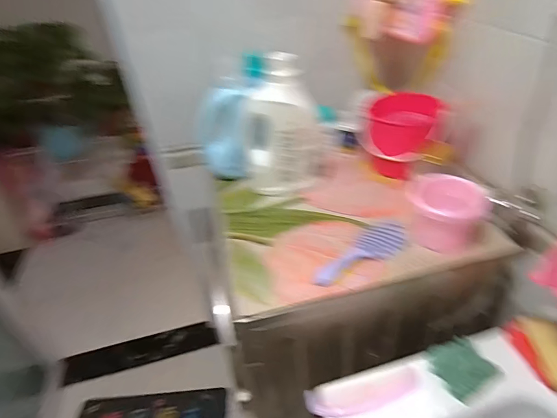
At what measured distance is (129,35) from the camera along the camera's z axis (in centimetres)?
105.3

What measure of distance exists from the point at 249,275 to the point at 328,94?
65.7 cm

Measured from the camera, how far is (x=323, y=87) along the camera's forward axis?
3.733ft

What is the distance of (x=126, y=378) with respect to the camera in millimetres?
1658

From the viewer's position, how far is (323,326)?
72.9 centimetres

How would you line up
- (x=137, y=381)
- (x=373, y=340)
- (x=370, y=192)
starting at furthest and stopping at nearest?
(x=137, y=381) → (x=370, y=192) → (x=373, y=340)

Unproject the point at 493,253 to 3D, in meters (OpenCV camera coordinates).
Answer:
(0.404, 0.083, 0.687)

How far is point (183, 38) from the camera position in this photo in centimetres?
111.5

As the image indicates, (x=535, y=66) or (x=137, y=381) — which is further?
(x=137, y=381)

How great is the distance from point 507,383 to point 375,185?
1.541 ft

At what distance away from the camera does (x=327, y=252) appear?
773 mm

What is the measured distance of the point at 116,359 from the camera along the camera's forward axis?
1.722 metres

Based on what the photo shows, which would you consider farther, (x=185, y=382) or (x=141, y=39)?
(x=185, y=382)

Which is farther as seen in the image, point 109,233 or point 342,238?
point 109,233

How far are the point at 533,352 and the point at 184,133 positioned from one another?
1.060m

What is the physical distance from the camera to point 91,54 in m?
2.400

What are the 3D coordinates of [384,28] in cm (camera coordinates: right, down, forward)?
(25.9, -43.5, 90.3)

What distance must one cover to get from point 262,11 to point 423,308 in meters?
0.876

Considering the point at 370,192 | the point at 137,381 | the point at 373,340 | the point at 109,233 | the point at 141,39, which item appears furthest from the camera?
the point at 109,233

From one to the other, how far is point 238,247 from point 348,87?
63.6cm

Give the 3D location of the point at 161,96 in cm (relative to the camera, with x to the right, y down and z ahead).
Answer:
(-34.2, -33.1, 114.3)

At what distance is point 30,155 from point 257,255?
1.975 metres

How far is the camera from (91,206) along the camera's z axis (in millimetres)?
2685
